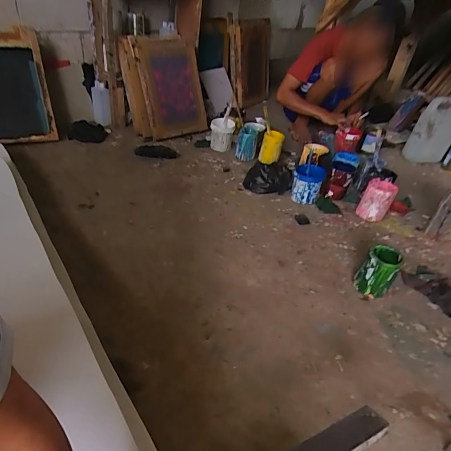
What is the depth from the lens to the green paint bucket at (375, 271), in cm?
103.7
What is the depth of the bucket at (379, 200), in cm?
134.6
